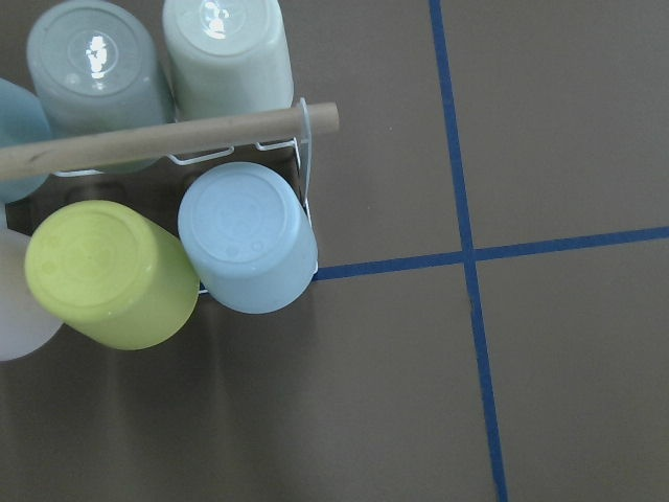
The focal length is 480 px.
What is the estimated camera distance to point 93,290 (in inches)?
8.34

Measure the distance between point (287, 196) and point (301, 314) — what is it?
6.70 inches

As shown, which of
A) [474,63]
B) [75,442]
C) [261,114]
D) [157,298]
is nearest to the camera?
[261,114]

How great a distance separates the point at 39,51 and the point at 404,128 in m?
0.262

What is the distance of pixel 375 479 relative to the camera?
37.5 cm

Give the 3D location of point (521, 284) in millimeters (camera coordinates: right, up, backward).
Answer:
(152, -29, -396)

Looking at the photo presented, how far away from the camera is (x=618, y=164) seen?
0.413m

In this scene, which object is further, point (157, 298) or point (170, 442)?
point (170, 442)

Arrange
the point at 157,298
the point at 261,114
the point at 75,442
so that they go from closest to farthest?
the point at 261,114 < the point at 157,298 < the point at 75,442

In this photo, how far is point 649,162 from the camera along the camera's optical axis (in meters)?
0.416

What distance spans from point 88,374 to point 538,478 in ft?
1.182

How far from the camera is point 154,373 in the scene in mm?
367

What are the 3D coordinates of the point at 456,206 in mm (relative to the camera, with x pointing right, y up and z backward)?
(99, 35, -398)

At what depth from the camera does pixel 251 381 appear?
373mm

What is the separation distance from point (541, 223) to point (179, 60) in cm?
30.6

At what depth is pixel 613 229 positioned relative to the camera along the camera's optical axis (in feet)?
1.332

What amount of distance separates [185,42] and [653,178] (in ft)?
1.291

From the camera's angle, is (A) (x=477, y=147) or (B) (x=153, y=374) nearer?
(B) (x=153, y=374)

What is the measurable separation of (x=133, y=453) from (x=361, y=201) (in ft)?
0.850

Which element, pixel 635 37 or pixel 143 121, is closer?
pixel 143 121

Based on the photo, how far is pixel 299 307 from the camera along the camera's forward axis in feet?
1.247

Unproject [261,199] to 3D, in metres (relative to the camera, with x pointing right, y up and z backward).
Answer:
(-0.034, 0.023, -0.225)

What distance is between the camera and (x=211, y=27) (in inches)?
9.18
